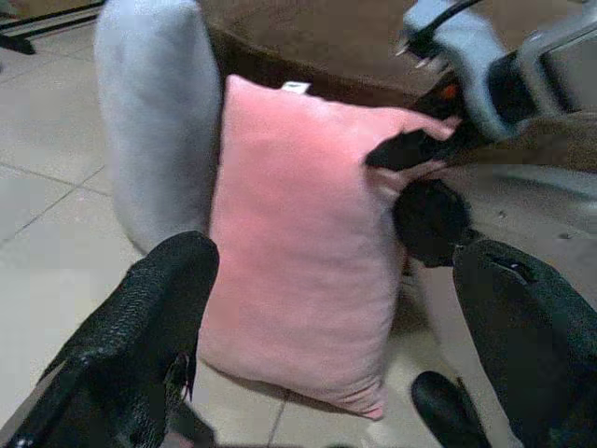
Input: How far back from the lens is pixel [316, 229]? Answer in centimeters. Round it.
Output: 40 centimeters
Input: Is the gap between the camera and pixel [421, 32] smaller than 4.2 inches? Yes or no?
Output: no
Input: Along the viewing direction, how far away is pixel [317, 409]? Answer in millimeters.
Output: 535 millimeters
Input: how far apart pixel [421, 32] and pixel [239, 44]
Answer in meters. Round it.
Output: 0.28 meters
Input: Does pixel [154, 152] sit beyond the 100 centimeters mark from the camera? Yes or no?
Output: no
